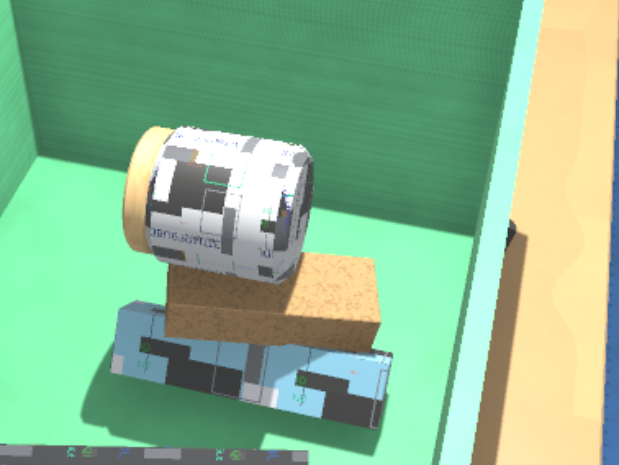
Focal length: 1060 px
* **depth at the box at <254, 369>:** 707 millimetres.
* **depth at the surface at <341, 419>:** 701 millimetres.
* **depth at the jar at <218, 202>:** 621 millimetres.
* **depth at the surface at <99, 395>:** 737 millimetres.
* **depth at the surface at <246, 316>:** 677 millimetres.
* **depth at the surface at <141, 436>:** 715 millimetres.
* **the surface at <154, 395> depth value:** 738 millimetres.
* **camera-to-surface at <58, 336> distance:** 772 millimetres.
